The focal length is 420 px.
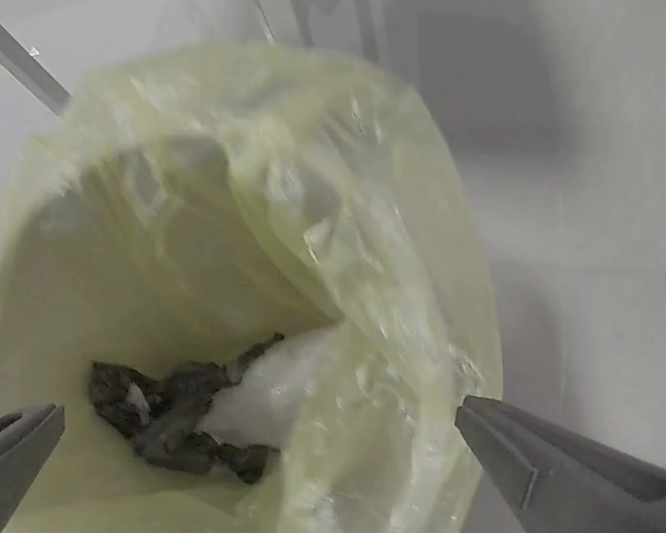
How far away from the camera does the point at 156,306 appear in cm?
25.6

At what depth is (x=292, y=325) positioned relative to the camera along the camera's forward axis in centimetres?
31.1

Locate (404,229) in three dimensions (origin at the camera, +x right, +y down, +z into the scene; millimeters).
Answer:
(24, -12, 143)

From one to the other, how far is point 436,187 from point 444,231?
0.77 inches

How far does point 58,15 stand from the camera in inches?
24.69

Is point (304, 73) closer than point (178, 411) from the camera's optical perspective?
Yes

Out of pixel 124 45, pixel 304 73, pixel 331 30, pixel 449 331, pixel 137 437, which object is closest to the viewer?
pixel 449 331

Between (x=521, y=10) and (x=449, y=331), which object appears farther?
(x=521, y=10)

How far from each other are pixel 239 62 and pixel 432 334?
144mm

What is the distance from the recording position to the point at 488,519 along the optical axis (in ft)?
1.057

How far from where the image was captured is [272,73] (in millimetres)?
171

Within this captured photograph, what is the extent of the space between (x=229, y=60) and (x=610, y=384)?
1.234 ft

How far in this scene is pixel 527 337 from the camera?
355 millimetres

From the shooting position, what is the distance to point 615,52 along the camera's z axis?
40.9cm

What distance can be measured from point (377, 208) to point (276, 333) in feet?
0.630

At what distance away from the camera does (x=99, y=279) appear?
0.221 m

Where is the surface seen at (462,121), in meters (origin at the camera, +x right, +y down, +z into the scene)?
(0.136, -0.143, 0.418)

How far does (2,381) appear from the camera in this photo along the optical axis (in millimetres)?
181

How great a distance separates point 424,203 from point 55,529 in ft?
0.693

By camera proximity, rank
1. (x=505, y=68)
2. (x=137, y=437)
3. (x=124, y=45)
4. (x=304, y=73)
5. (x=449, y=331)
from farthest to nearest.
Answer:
(x=124, y=45) > (x=505, y=68) > (x=137, y=437) > (x=304, y=73) > (x=449, y=331)

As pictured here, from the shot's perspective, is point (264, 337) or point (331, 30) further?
point (331, 30)

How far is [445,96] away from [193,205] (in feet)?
1.099

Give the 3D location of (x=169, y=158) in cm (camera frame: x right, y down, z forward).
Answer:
(-7.3, -4.8, 17.6)
